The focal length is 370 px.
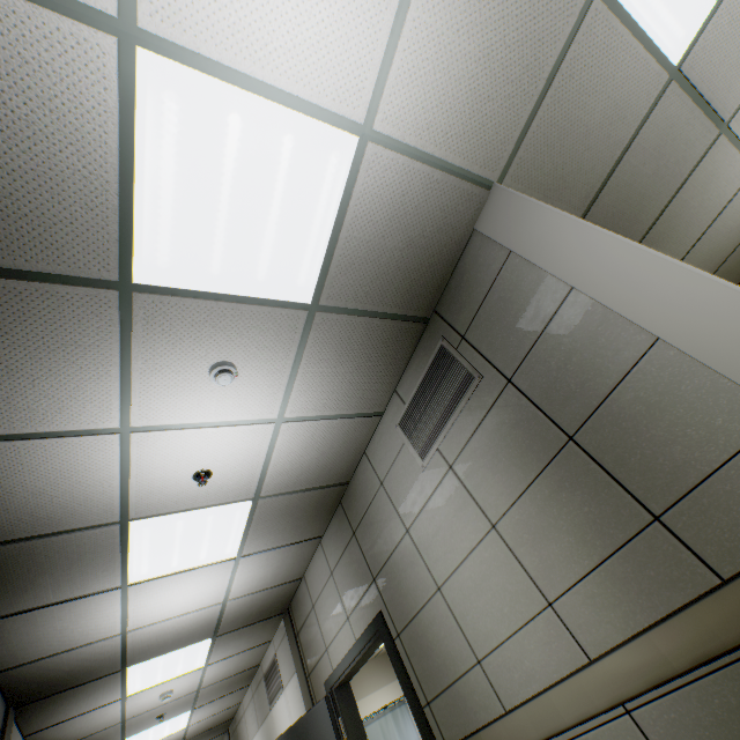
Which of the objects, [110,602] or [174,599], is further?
[174,599]

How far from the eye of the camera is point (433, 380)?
9.42 feet

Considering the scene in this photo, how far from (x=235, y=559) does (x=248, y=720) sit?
5.85 metres

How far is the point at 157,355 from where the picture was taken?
6.96 ft

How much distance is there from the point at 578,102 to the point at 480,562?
2.98 metres

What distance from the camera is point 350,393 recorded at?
3.04 m

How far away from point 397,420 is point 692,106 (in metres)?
3.20

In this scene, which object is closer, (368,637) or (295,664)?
(368,637)

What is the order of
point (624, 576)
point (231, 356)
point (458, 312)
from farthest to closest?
point (458, 312) → point (231, 356) → point (624, 576)

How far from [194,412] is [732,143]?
4.87m

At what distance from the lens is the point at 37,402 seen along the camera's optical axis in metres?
2.00

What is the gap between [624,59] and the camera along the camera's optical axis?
2.22m

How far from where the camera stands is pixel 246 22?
1431 mm

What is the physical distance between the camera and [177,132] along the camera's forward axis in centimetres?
155

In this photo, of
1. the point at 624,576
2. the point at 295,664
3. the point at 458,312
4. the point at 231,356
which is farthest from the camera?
the point at 295,664

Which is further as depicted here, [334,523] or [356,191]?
[334,523]

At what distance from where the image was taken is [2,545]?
2496mm

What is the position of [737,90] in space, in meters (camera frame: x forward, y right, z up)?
(2.78, 2.76, 2.10)

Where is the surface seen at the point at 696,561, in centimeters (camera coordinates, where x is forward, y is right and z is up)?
(153, 135, -79)

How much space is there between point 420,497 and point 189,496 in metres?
1.87

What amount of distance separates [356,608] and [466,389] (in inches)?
108

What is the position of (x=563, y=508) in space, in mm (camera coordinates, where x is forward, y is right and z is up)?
(2006, 1050, -749)

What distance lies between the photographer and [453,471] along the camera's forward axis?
106 inches
